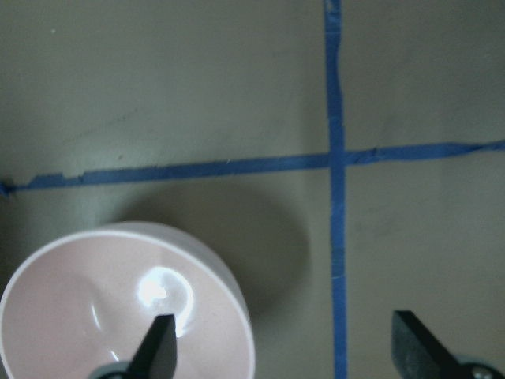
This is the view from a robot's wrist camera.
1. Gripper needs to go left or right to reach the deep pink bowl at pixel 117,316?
The deep pink bowl at pixel 117,316? left.
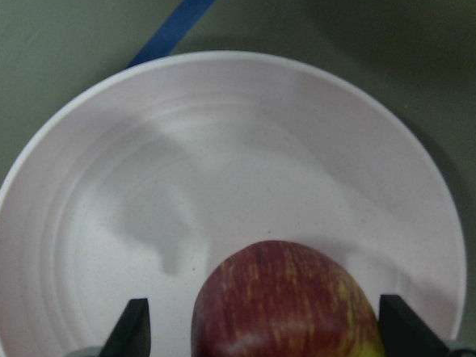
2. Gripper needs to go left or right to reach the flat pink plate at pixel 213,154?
The flat pink plate at pixel 213,154? left.
